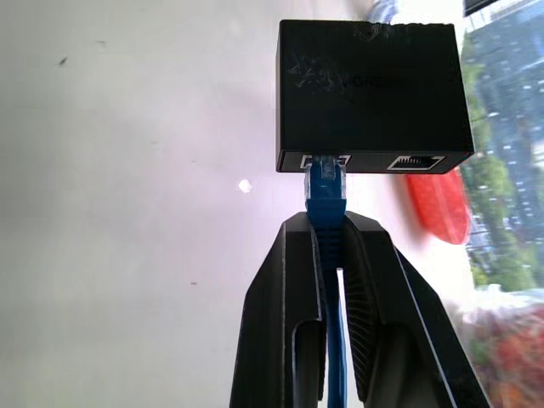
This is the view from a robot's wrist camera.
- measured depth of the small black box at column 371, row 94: 93 millimeters
